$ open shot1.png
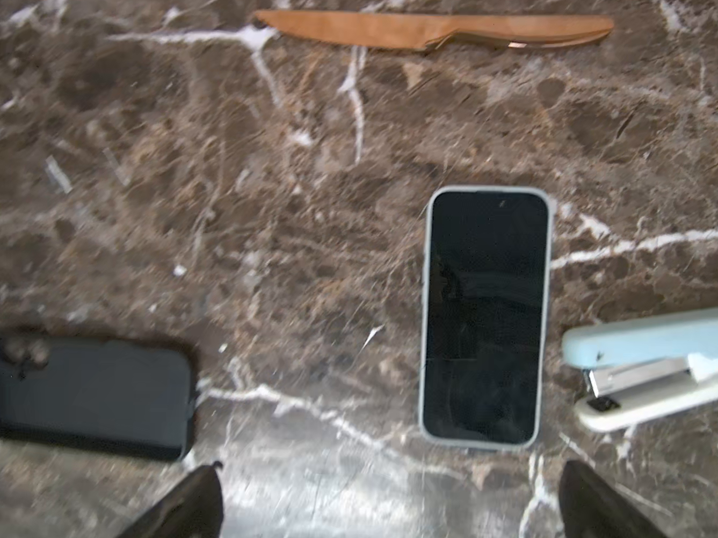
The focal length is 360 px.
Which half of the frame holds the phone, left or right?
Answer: right
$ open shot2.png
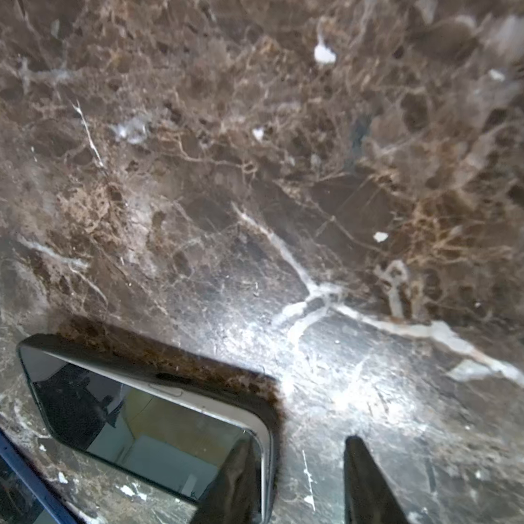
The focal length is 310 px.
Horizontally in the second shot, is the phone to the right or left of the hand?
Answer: left
